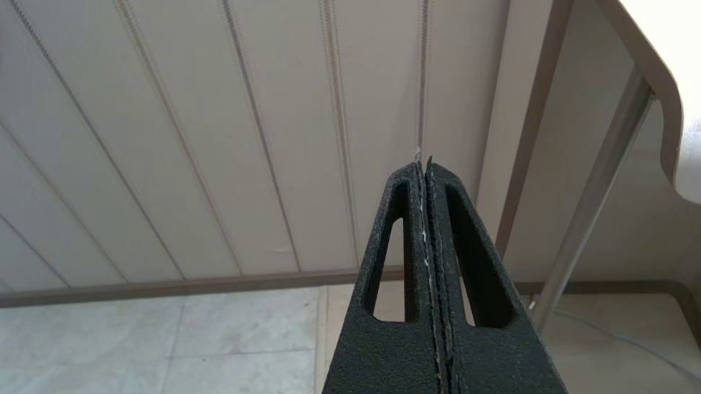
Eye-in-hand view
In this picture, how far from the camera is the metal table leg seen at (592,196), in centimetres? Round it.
Maybe 46 cm.

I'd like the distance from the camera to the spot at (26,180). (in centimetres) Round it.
About 85 cm from the camera.

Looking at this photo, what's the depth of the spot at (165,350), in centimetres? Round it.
About 99 cm from the camera.

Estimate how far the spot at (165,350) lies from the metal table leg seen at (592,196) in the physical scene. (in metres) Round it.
approx 0.89 m

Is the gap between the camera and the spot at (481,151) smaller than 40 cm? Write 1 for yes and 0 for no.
0

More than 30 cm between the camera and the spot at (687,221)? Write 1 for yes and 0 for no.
1

